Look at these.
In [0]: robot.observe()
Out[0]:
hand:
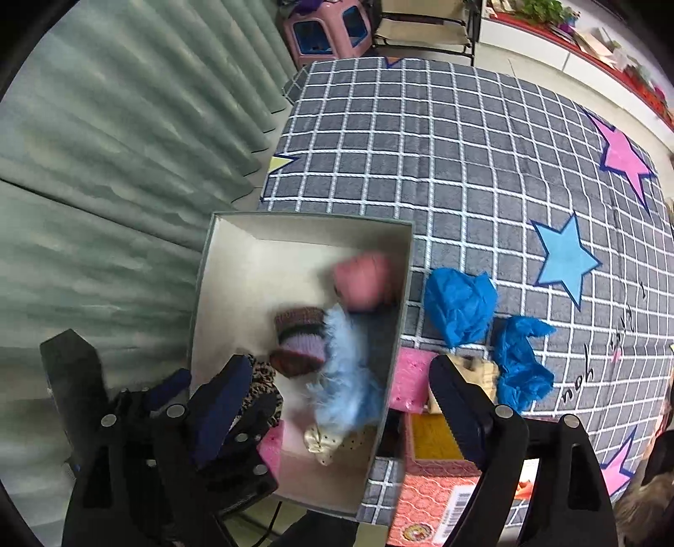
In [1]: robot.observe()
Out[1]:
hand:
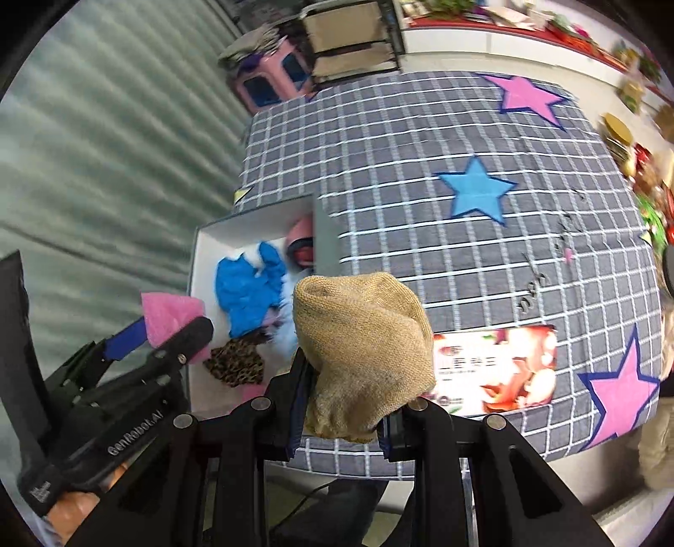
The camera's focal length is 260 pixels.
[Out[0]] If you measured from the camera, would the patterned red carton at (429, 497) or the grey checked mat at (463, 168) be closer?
The patterned red carton

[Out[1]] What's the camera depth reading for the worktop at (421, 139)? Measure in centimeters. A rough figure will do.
38 cm

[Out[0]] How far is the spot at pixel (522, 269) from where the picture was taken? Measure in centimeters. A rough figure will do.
26 cm

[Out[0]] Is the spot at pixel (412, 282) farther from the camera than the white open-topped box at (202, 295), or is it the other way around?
The spot at pixel (412, 282)

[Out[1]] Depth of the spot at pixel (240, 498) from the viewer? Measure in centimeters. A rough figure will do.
4 cm

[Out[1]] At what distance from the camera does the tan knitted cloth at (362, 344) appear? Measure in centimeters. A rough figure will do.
8 cm

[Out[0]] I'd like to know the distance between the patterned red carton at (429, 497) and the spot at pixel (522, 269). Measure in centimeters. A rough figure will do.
26 cm

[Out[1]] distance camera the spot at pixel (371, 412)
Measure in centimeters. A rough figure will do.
8 cm

